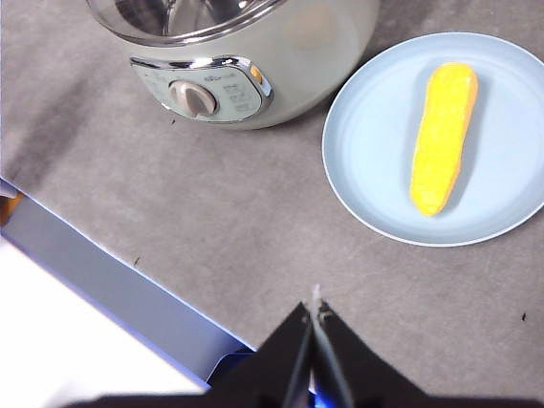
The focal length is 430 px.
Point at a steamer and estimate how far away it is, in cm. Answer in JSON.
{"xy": [240, 56], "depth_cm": 32.8}
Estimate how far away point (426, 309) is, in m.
0.338
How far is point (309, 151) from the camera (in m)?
0.415
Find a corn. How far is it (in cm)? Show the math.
Position in the image: (443, 136)
Edge pixels: (424, 215), (458, 62)
Apparent span = sqrt((458 - 424)^2 + (215 - 62)^2) = 157 px
Real span ≈ 13.1 cm
Distance from the camera = focal length * real span / apparent span = 430 * 13.1 / 157 = 35.9 cm
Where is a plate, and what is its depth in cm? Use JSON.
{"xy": [527, 134], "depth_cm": 35.9}
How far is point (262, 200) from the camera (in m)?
0.411
